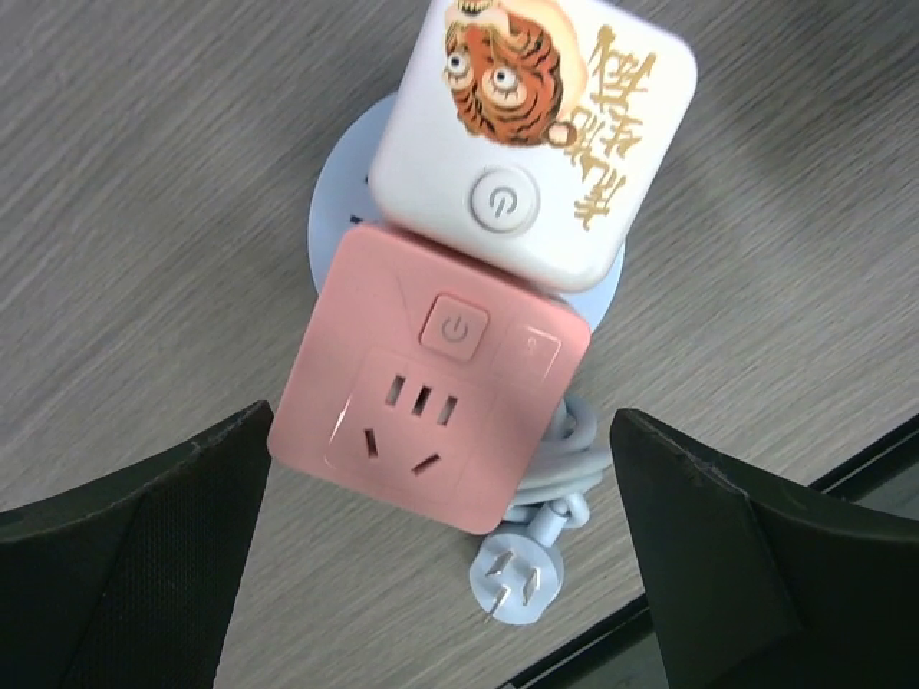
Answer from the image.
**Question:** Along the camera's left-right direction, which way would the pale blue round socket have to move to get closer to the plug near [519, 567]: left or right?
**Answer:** right

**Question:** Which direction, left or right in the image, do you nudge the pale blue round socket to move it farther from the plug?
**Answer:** left

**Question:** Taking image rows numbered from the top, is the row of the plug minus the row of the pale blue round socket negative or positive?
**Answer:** positive

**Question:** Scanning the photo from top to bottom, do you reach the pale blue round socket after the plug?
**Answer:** no

